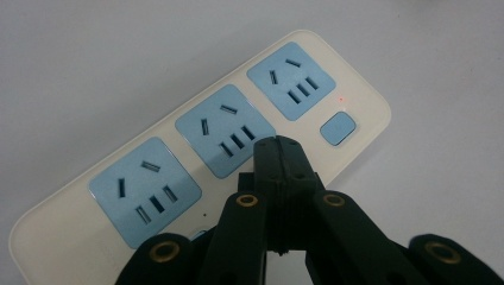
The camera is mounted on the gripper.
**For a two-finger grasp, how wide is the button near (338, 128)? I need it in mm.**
11 mm.

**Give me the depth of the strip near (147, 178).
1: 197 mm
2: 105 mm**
2: 105 mm

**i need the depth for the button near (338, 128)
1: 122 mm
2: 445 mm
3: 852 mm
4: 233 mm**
1: 122 mm

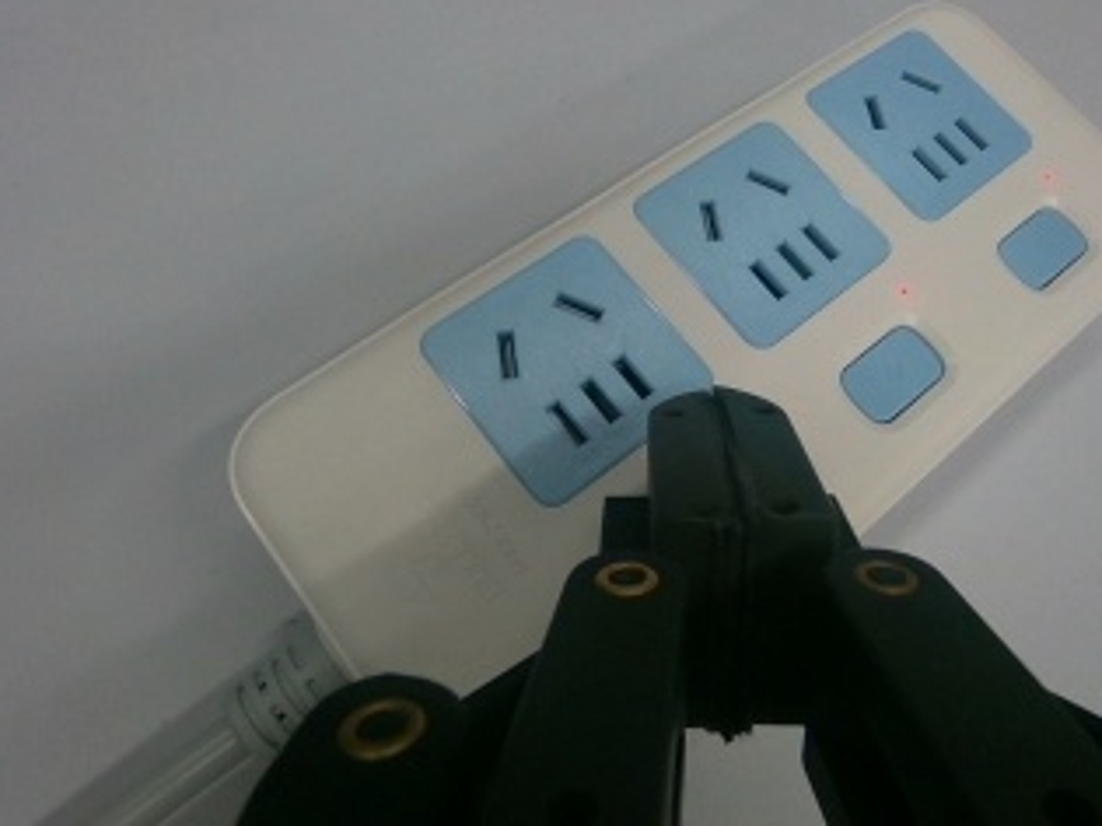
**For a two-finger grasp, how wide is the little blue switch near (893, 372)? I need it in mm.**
11 mm.

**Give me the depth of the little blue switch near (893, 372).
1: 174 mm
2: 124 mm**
2: 124 mm

